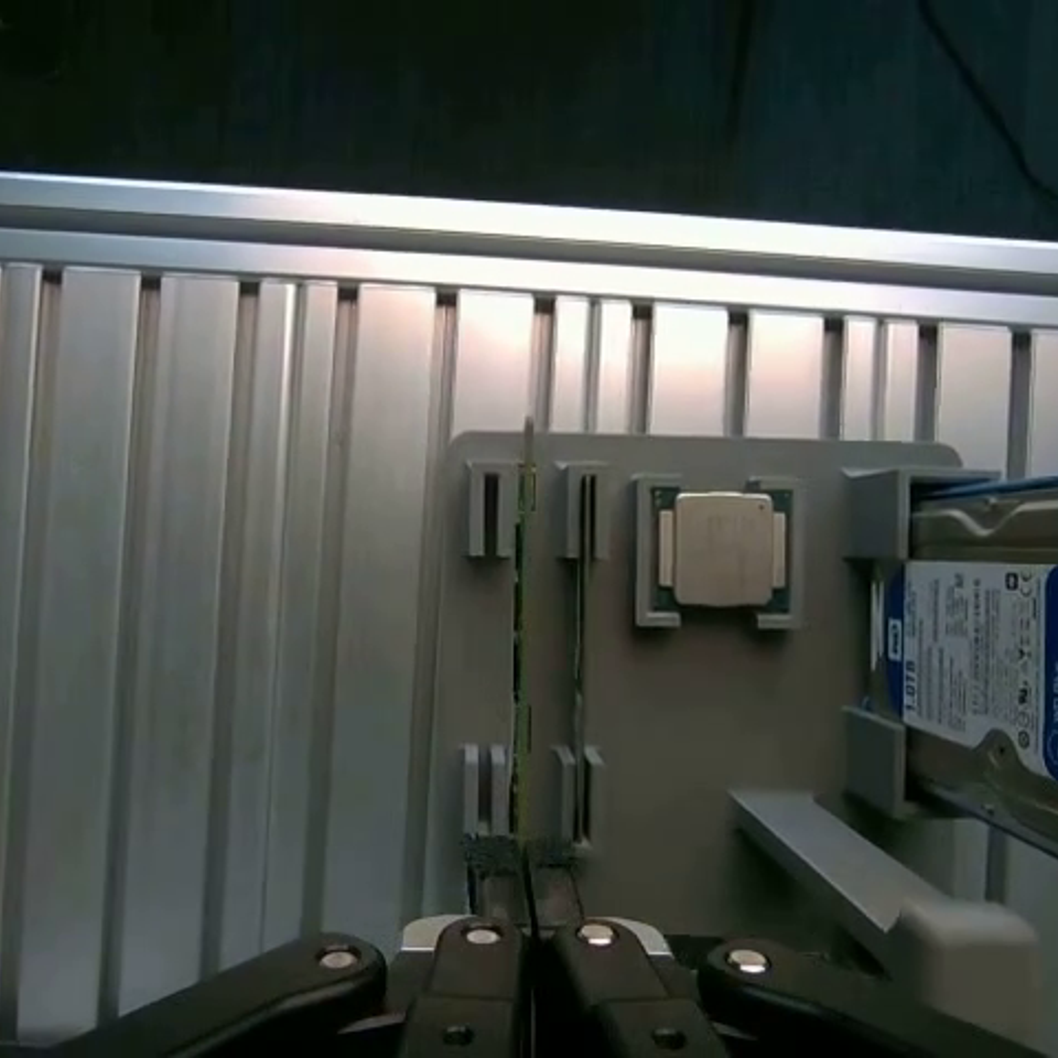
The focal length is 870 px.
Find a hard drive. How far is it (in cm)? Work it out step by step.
Location: (1008, 660)
Edges: (1028, 481), (1028, 838)
Apparent size = 838 - 481 = 357 px
True size ~ 10.3 cm
Depth = focal length * true size / apparent size = 870 * 10.3 / 357 = 25.1 cm
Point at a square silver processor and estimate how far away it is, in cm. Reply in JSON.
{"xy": [724, 547], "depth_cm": 33.0}
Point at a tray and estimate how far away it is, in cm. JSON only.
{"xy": [655, 728], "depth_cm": 34.1}
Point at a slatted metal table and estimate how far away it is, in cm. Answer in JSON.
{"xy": [106, 660], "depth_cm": 34.2}
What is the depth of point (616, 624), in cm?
34.1
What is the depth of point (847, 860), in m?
0.275
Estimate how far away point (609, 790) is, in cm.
34.0
